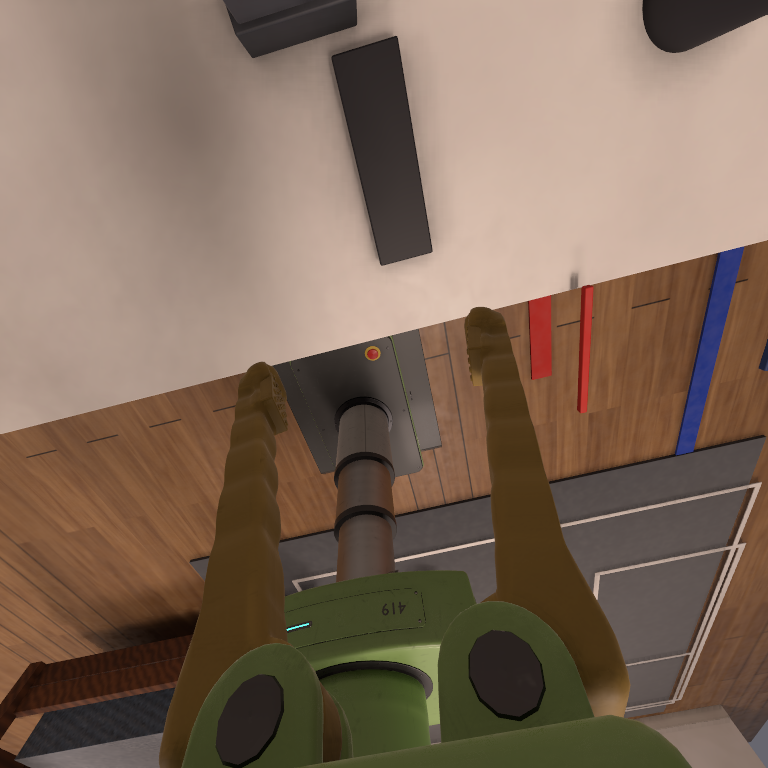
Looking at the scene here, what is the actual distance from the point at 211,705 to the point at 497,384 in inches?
3.84

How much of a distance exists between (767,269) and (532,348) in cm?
87.1

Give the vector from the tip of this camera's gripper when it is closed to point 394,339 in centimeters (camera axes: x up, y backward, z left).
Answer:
(13.0, -90.1, -4.0)

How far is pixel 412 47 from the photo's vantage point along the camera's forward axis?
0.304 m

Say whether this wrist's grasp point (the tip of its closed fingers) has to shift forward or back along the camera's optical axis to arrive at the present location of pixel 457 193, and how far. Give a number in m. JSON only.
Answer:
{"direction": "forward", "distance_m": 0.187}

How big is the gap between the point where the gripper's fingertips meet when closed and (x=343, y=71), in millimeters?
289

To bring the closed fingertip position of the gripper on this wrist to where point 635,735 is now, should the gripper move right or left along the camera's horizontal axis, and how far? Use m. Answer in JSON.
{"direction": "right", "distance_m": 0.027}

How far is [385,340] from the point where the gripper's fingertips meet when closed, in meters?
0.815

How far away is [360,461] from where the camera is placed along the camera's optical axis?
847 millimetres

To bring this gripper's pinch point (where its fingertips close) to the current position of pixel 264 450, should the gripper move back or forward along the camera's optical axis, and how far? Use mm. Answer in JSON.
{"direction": "back", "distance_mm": 63}

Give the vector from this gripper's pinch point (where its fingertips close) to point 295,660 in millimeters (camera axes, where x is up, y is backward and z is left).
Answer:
(-56, 123, 7)

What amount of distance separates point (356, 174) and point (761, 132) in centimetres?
43.1

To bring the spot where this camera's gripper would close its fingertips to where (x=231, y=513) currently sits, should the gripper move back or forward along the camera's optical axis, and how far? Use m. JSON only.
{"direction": "back", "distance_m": 0.088}

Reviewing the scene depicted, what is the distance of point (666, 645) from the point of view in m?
2.433

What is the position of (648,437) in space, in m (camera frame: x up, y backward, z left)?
(-0.249, -1.536, -1.231)

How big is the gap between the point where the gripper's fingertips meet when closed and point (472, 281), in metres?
0.281

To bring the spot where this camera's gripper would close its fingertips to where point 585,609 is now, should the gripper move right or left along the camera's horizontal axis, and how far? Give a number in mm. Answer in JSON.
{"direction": "right", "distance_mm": 36}

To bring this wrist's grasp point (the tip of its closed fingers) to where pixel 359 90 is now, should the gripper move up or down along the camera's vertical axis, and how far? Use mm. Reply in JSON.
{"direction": "up", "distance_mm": 251}

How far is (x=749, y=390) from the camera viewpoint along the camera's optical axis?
144.6cm

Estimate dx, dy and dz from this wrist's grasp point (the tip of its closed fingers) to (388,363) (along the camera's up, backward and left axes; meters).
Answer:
(0.049, -0.844, -0.020)
